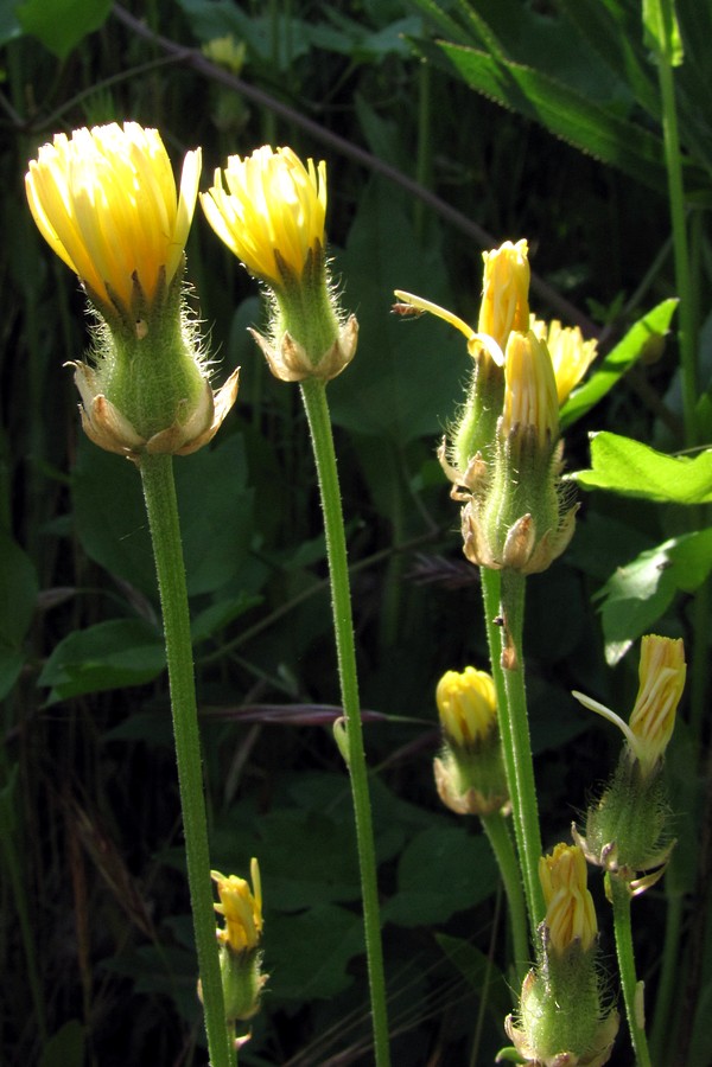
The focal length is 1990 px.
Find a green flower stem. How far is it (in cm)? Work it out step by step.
Position in the image: (516, 723)
Edge pixels: (495, 570), (534, 937)
Span in pixels = sqrt((534 - 495)^2 + (937 - 570)^2) = 369 px
Real span ≈ 2.9 cm
Distance = focal length * real span / span in pixels = 1990 * 2.9 / 369 = 15.6 cm
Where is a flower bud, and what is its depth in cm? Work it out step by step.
Position in the image: (129, 286)
Edge pixels: (94, 127), (167, 452)
Span in pixels = sqrt((167 - 94)^2 + (452 - 127)^2) = 333 px
Real span ≈ 2.4 cm
Distance = focal length * real span / span in pixels = 1990 * 2.4 / 333 = 14.3 cm
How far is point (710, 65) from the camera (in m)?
0.215
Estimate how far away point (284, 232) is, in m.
0.158
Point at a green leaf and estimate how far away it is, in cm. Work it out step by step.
Position in the image: (565, 113)
Edge pixels: (439, 44), (665, 172)
Span in pixels = sqrt((665 - 439)^2 + (172 - 44)^2) = 260 px
Real span ≈ 2.9 cm
Distance = focal length * real span / span in pixels = 1990 * 2.9 / 260 = 22.2 cm
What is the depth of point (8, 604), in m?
0.199
